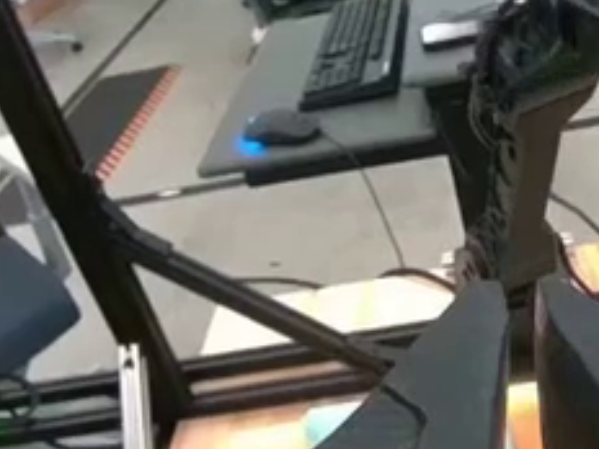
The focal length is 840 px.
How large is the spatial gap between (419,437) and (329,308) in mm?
927

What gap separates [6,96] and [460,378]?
2.214 ft

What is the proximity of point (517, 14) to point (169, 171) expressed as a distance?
3.076 metres

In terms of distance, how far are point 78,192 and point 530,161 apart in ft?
1.261

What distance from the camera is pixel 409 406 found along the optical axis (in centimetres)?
7.1

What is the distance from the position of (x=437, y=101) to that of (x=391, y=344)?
388 millimetres

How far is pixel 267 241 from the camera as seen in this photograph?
2918 millimetres

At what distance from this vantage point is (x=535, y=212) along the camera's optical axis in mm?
646

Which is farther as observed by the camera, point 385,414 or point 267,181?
point 267,181

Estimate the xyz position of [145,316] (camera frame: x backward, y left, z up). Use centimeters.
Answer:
(-82.9, 13.9, -8.5)

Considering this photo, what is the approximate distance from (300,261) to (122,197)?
97.5 cm

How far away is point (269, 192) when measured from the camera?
3219 millimetres

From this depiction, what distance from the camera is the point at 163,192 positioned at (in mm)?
3358

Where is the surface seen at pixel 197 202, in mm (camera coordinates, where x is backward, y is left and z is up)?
(-3295, 370, 87)

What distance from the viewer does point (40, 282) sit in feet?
6.039

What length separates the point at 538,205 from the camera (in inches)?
25.23

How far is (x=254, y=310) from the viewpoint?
827 mm

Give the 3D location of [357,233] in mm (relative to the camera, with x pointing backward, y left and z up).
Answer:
(-2810, -203, -29)

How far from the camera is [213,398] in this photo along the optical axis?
903 millimetres
